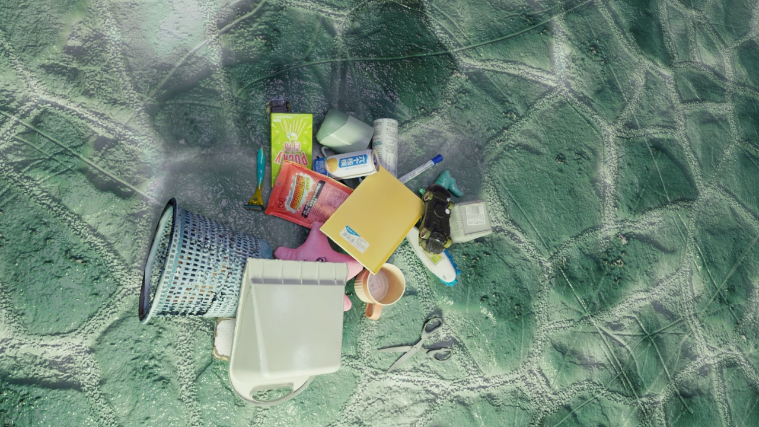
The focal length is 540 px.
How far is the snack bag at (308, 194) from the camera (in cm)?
114.2
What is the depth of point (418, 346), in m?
1.189
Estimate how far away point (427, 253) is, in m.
1.154
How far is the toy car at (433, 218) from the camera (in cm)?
114.4
